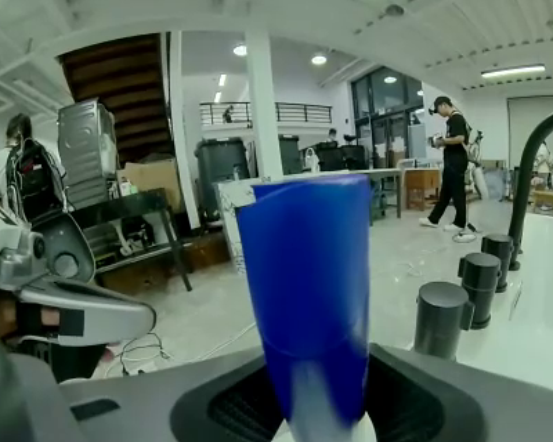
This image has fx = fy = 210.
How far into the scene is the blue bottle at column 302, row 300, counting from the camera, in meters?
0.06 meters.
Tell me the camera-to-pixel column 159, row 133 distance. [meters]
3.39 meters.
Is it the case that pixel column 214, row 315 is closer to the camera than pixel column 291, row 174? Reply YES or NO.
YES.
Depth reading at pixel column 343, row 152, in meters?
3.65 meters.
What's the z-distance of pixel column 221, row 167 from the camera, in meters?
2.41 meters.
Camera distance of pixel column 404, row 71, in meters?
3.01 meters.
